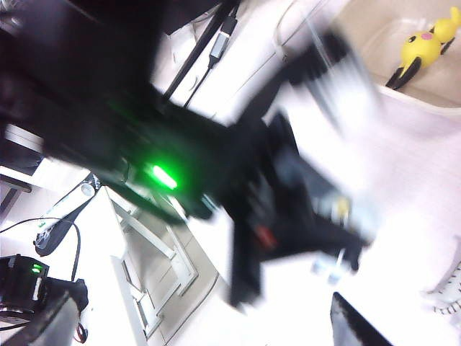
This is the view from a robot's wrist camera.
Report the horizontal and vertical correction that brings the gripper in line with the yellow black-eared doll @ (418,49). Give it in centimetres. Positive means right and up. [16.2, 2.4]
